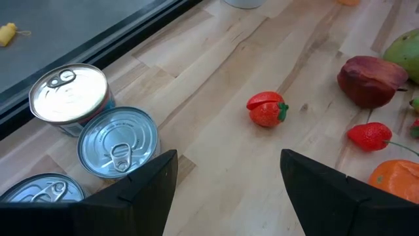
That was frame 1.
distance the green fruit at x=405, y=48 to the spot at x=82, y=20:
1.93 meters
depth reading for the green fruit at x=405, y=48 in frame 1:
0.32 meters
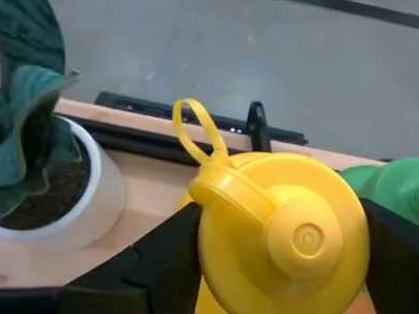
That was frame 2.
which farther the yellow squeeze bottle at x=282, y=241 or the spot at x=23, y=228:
The spot at x=23, y=228
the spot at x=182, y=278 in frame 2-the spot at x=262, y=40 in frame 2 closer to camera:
The spot at x=182, y=278 in frame 2
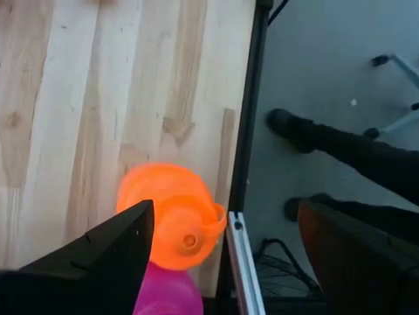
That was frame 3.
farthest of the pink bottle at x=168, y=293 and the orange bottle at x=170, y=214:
The pink bottle
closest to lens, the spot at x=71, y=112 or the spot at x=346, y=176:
The spot at x=71, y=112
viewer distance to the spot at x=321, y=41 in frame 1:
0.38 meters
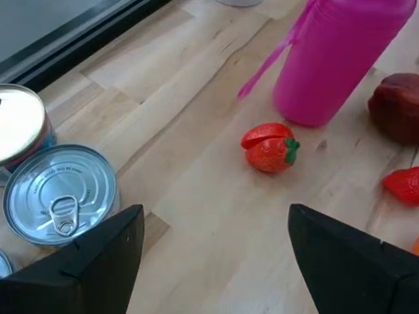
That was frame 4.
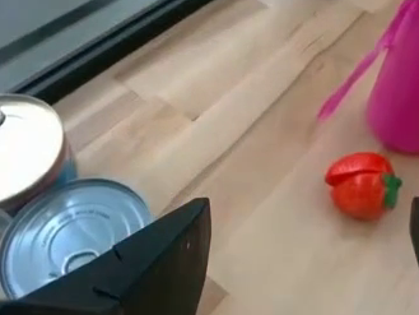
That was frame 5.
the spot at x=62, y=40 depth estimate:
1.64 meters
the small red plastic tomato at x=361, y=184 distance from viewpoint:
0.26 meters
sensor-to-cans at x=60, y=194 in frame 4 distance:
0.22 meters
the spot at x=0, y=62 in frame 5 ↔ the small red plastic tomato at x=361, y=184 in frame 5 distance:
1.59 meters
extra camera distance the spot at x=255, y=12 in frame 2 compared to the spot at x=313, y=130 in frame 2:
0.21 meters
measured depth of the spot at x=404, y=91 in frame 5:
0.27 meters
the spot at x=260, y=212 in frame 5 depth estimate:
0.29 meters
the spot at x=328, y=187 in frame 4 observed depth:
0.29 meters
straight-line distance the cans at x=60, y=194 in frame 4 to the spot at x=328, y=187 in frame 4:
0.24 meters
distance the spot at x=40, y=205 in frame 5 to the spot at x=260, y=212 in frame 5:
0.14 meters
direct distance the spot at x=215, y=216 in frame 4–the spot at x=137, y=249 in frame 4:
0.17 meters
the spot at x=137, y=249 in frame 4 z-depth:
0.09 meters
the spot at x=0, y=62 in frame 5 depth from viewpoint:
1.57 meters
